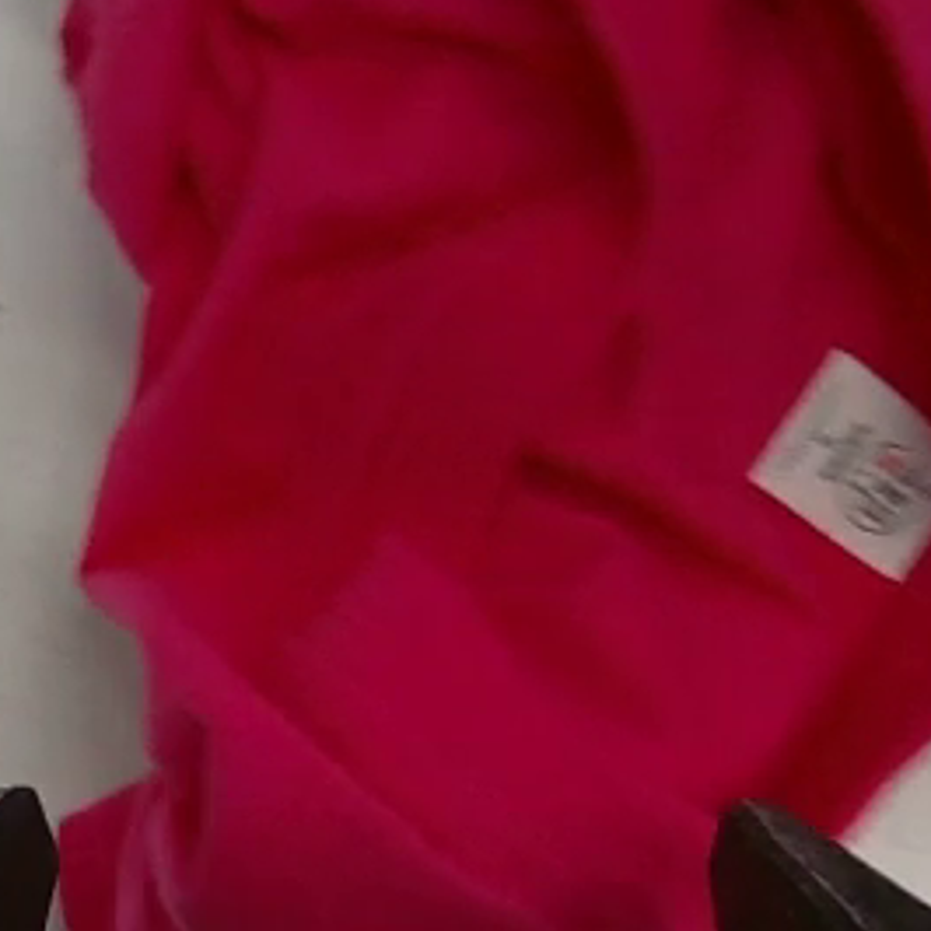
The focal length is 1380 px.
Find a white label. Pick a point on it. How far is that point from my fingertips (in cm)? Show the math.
Where the fingertips would meet: at (376, 825), depth ~ 14.9 cm
White label: at (859, 463), depth ~ 22.2 cm
Ahead = object depth - fingertip depth = 22.2 - 14.9 = 7.3 cm
Right of the fingertips ~ 7.6 cm
Down from the fingertips ~ -5.0 cm
Distance = sqrt(ahead**2 + right**2 + down**2) = sqrt(7.3**2 + 7.6**2 + (-5.0)**2) = 11.7 cm
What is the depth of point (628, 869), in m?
0.164
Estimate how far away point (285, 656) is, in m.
0.171
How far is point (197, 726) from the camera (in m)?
0.156
